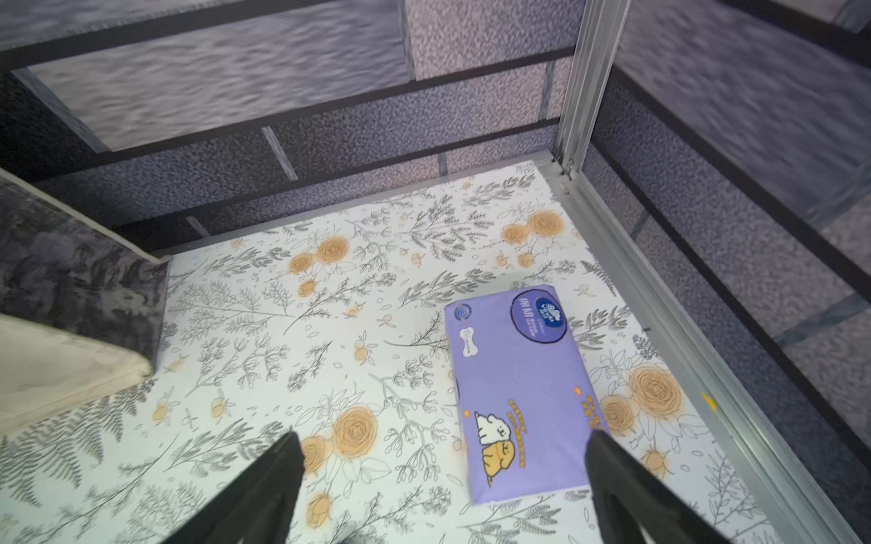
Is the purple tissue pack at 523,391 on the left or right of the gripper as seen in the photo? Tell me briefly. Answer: The answer is right.
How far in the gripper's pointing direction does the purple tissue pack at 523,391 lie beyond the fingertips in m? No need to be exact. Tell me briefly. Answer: 0.09 metres.
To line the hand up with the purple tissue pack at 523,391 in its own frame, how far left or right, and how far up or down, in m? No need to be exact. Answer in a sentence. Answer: It's 0.06 metres to the right and 0.07 metres down in the gripper's frame.
